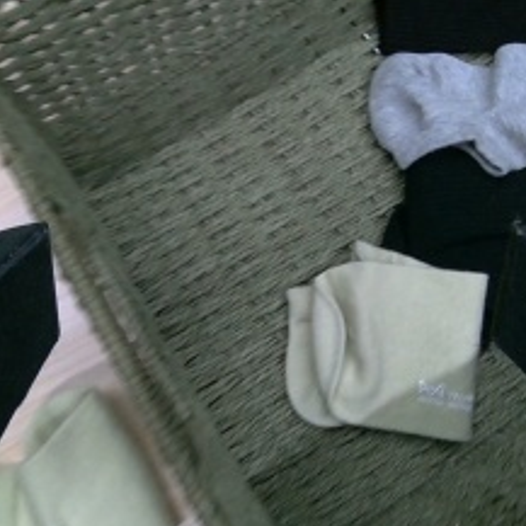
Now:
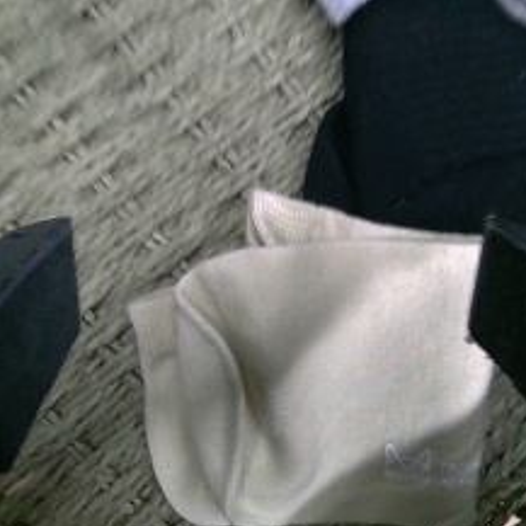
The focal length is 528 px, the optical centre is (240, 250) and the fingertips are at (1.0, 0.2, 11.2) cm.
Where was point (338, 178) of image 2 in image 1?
[399, 239]
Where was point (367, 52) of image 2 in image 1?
[416, 183]
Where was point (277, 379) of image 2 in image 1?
[364, 334]
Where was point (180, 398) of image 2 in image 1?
[309, 345]
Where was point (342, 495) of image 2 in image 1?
[393, 411]
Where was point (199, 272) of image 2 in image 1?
[328, 273]
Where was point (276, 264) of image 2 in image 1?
[366, 273]
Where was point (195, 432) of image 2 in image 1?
[315, 361]
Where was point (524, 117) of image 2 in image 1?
[496, 218]
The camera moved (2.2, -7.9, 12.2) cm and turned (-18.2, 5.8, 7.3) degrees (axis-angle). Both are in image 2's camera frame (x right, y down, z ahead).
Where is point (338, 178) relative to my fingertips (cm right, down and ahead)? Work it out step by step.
Match in image 1: (399, 239)
Lens distortion: small
Corrected for the turn = (399, 239) rotated by (18.2, -5.8, -7.3) degrees = (336, 49)
Parallax in y = 49 - 178 = -129 px
Pixels from centre = 49 - 250 = -201 px
Depth = (focal length * move down - pixels from centre * move ahead) / parallax = (528 * (-7.9) - (-201) * 12.2) / (-129) = (-4171.2 - (-2452.2)) / (-129) = -1719 / (-129) = 13.3 cm
Right of the camera = (x - centre x) * depth / focal length = (338 - 240) * 13.3 / 528 = 2.5 cm
Down from the camera = (y - centre y) * depth / focal length = (178 - 250) * 13.3 / 528 = -1.8 cm
From the fingertips = (right, down, depth) - fingertips = (2.5, -1.8, 13.3) - (1.0, 0.2, 11.2) = (1.5, -2.0, 2.1) cm
Between the fingers? no
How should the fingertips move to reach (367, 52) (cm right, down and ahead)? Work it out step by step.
Match in image 1: (416, 183)
Lens distortion: small
Corrected for the turn = (416, 183) rotated by (18.2, -5.8, -7.3) degrees = (351, -17)
Parallax in y = -17 - 52 = -69 px
Pixels from centre = -17 - 250 = -267 px
Depth = (focal length * move down - pixels from centre * move ahead) / parallax = (528 * (-7.9) - (-267) * 12.2) / (-69) = (-4171.2 - (-3257.4)) / (-69) = -913.8 / (-69) = 13.2 cm
Right of the camera = (x - centre x) * depth / focal length = (367 - 240) * 13.2 / 528 = 3.2 cm
Down from the camera = (y - centre y) * depth / focal length = (52 - 250) * 13.2 / 528 = -5.0 cm
From the fingertips = (right, down, depth) - fingertips = (3.2, -5.0, 13.2) - (1.0, 0.2, 11.2) = (2.2, -5.2, 2.0) cm
Between the fingers? no
